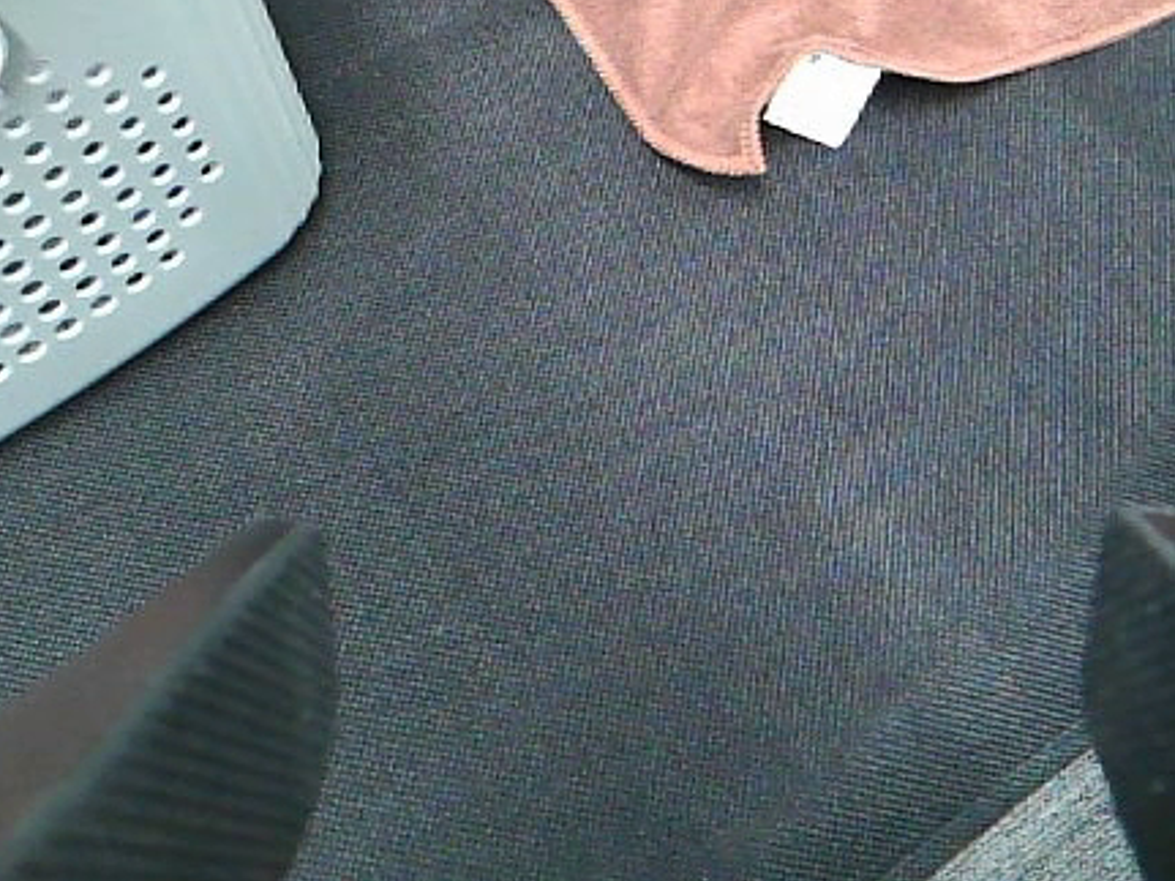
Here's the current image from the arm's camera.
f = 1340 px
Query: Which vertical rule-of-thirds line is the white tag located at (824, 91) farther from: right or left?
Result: Left.
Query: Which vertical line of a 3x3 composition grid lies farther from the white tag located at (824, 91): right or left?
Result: Left.
